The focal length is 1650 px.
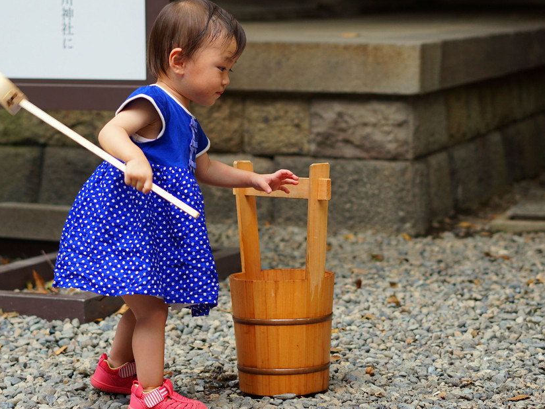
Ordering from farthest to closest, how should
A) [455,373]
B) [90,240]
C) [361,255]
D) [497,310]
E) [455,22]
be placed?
[455,22]
[361,255]
[497,310]
[455,373]
[90,240]

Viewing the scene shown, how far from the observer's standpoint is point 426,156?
29.4 feet

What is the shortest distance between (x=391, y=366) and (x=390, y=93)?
3.28 meters

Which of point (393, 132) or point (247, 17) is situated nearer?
point (393, 132)

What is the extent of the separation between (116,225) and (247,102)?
4736 mm

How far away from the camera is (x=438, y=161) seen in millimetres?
9188

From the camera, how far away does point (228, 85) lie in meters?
8.75

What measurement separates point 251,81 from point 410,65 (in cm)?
96

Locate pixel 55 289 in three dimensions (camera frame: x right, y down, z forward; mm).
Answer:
(-940, 368, 7147)

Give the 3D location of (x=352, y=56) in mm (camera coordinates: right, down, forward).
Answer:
(407, -749, 8348)

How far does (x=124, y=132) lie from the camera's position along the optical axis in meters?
4.06

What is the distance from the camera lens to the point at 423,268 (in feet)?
25.0

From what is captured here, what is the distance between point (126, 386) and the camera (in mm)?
4757

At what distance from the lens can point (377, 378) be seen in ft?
16.4

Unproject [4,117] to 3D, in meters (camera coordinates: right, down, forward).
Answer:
(-1.57, -0.51, 9.66)

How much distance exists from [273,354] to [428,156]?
4510 millimetres

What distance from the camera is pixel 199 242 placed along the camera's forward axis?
4.37m

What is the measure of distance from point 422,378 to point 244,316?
0.72 m

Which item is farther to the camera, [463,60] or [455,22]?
[455,22]

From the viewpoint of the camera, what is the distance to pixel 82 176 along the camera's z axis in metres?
9.47

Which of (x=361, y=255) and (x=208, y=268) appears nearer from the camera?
(x=208, y=268)

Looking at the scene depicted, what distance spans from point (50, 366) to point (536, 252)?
140 inches

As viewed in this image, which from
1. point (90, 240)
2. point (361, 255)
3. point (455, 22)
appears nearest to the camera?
point (90, 240)
